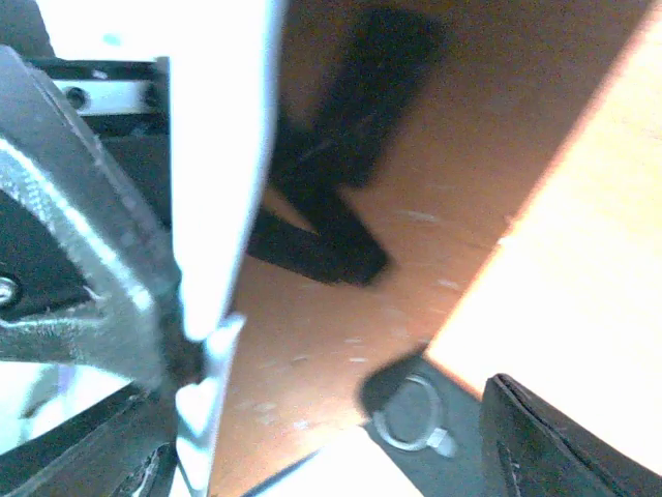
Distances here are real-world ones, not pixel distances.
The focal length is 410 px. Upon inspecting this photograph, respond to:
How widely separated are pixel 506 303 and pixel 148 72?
28.7 centimetres

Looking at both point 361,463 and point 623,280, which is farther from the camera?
point 361,463

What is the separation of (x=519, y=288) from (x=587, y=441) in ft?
0.87

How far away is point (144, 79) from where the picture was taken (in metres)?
0.11

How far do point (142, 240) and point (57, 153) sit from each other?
2.1cm

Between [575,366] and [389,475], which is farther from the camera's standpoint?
[389,475]

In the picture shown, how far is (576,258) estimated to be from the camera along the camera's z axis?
0.958ft

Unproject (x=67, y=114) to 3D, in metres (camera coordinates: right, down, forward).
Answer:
(-0.043, -0.022, 0.066)

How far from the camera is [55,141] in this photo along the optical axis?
6.2 cm

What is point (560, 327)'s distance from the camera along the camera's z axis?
0.28 meters

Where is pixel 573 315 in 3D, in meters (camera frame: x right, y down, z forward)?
(0.167, 0.047, 0.276)

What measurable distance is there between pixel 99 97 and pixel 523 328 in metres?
0.29

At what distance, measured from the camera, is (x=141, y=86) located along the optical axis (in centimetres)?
11.0

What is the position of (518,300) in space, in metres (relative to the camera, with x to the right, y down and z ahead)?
(0.142, 0.041, 0.304)

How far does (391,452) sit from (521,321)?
0.450 feet

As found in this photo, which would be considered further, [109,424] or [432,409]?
[432,409]

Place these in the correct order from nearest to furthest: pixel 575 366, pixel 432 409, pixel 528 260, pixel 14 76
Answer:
1. pixel 14 76
2. pixel 575 366
3. pixel 432 409
4. pixel 528 260

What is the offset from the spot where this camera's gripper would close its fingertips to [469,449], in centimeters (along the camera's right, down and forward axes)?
(9.0, 10.2, 17.1)

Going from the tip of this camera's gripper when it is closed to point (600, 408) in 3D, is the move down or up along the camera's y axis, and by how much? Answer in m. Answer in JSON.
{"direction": "down", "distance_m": 0.065}

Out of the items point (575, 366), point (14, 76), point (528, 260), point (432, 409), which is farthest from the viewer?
point (528, 260)

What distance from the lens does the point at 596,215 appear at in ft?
0.97

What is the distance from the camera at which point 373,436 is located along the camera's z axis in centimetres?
31.5

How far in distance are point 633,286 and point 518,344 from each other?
3.21 inches

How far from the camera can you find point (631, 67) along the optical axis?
1.102 ft

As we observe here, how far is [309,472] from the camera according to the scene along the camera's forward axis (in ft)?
1.15

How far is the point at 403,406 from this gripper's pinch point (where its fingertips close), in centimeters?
23.9

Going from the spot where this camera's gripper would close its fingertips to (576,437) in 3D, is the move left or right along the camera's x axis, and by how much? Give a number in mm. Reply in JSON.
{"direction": "right", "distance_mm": 40}
